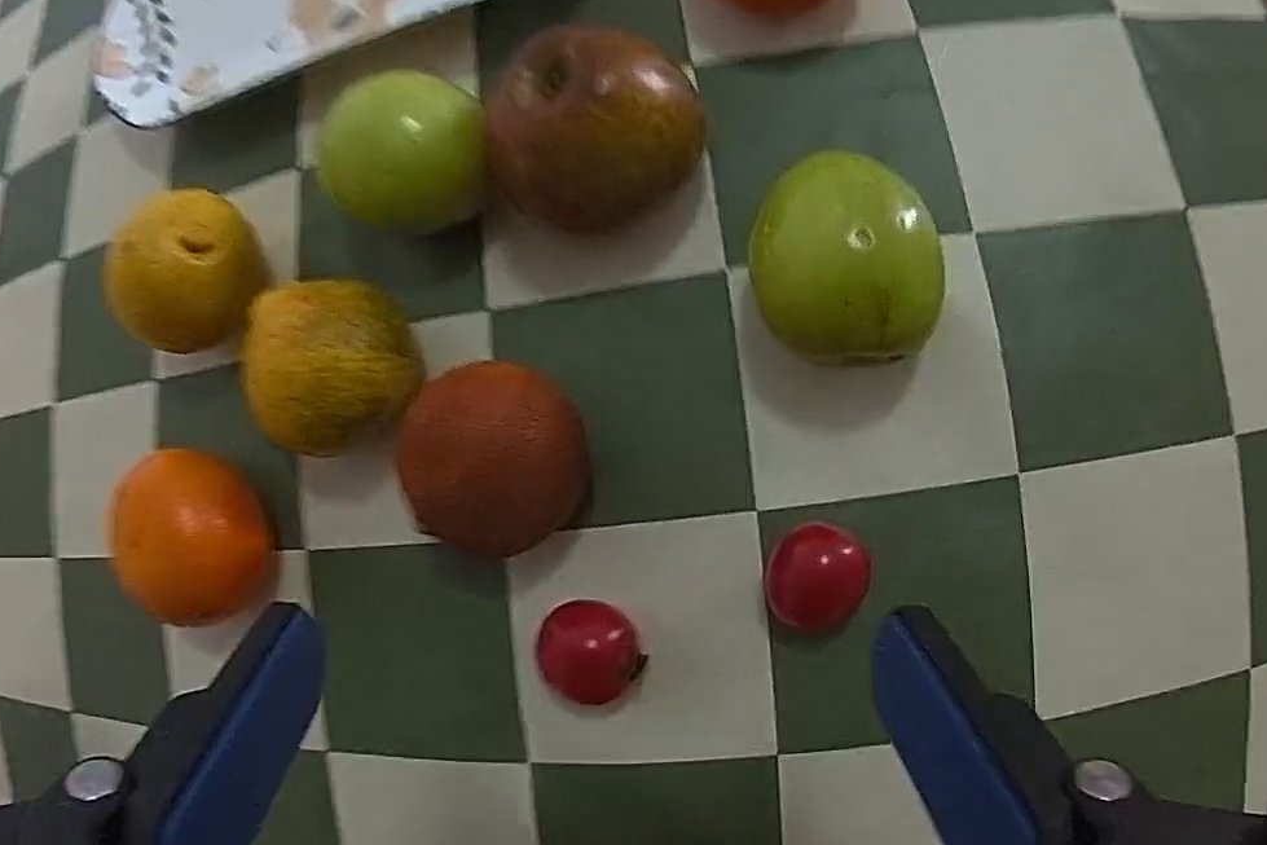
- If the image were flipped so that up becomes down, which side of the green apple would the brown fruit at x=492, y=475 be on, left or right?
- left
- Dragging a cursor across the photo from the left edge to the right edge, which would it pass first, the brown fruit at x=492, y=475 or the green apple?
- the brown fruit
- With y growing downward, would a filter keeping objects whose y is smaller than the y of the brown fruit at x=492, y=475 keep the green apple?
- yes
